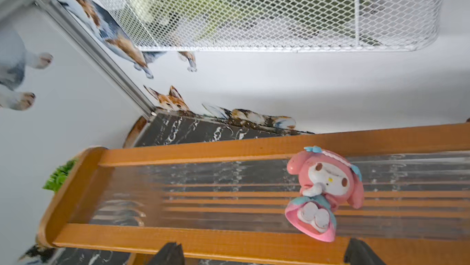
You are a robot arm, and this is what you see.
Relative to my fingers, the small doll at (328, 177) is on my right.
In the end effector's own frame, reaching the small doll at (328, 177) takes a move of 4.4 cm to the right, 2.0 cm down and 6.9 cm forward.
